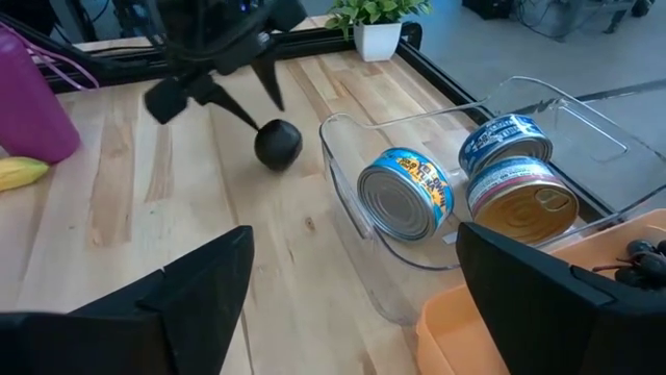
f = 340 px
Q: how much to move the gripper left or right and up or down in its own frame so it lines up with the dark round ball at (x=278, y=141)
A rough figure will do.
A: 7 centimetres to the left / 3 centimetres down
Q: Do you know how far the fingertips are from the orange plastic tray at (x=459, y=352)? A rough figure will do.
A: 21 centimetres
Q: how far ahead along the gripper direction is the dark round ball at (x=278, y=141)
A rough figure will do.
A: 26 centimetres
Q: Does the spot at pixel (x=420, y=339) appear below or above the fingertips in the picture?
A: below
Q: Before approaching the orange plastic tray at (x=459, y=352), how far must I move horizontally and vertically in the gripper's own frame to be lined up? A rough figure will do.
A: 9 centimetres to the right / 16 centimetres down
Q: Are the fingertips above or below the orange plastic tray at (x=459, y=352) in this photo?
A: above
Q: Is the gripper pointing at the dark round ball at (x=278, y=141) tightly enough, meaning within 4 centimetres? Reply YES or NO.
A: NO
